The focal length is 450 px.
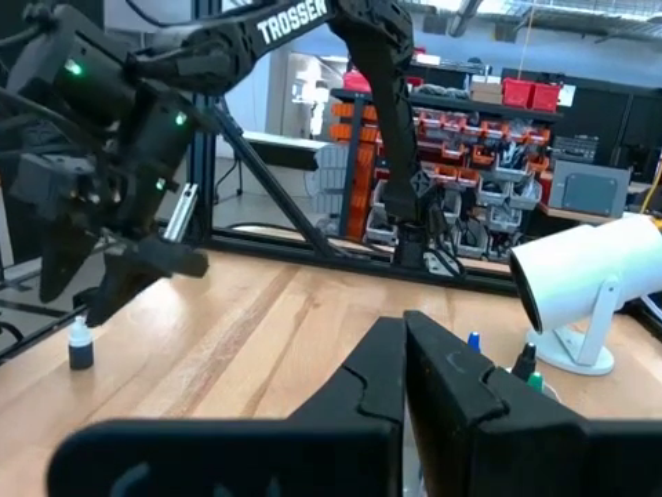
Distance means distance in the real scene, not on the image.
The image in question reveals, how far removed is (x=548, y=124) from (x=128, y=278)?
2.180 metres

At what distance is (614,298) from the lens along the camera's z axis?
454mm

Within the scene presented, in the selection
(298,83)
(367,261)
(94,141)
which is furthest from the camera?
(298,83)

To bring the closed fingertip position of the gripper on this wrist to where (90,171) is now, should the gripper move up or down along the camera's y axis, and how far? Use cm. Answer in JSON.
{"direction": "up", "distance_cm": 7.6}

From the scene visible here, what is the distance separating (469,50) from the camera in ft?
14.355

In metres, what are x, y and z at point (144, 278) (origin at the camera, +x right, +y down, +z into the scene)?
(-0.158, 0.025, 0.391)

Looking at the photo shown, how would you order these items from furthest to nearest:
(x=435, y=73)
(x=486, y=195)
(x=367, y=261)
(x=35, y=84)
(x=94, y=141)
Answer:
(x=435, y=73)
(x=486, y=195)
(x=367, y=261)
(x=94, y=141)
(x=35, y=84)

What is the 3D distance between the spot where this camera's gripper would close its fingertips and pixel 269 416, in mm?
304

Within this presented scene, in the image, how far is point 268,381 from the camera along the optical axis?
0.426 metres

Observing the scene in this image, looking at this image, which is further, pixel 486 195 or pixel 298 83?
pixel 298 83

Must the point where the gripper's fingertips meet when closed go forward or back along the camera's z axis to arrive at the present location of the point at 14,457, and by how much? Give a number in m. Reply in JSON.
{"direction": "forward", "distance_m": 0.205}

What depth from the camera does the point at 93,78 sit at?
1.122 ft

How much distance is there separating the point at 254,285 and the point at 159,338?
0.185 meters

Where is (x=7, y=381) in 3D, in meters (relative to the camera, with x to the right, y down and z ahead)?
(-0.269, 0.111, 0.388)

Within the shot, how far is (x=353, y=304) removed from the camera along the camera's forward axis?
612mm

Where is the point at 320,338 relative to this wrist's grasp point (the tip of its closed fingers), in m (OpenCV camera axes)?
(-0.028, 0.085, 0.406)

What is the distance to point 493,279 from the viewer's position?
72.3 centimetres

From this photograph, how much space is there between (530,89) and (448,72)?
73.0 cm

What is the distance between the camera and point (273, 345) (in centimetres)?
48.8

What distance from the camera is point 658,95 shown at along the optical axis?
349.3cm

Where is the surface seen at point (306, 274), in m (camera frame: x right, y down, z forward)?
(-0.036, 0.040, 0.709)

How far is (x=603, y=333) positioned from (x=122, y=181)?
495 mm

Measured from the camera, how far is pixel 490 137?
6.904 feet

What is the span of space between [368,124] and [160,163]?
7.135 ft

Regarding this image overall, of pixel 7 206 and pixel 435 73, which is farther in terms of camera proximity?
pixel 435 73

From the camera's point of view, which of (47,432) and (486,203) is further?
(486,203)

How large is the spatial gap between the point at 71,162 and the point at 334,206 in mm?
2421
